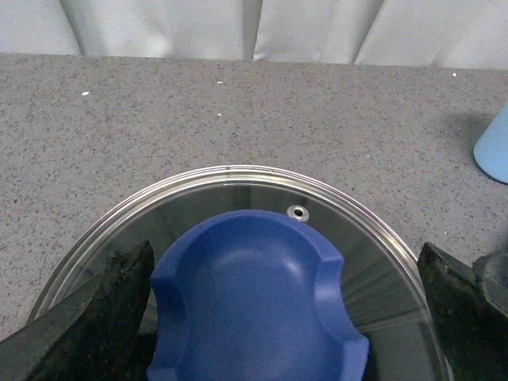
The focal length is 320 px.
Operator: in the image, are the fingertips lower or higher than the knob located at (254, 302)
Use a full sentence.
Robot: In the image, the fingertips appear higher than the knob located at (254, 302).
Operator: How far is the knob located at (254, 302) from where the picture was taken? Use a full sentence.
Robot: The camera's distance to the knob located at (254, 302) comes out to 86 millimeters.
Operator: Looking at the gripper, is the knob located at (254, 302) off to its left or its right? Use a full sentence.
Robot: To reach the knob located at (254, 302), the hand has to go left.
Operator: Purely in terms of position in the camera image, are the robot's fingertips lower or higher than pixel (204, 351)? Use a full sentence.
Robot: The robot's fingertips are higher in the camera image.
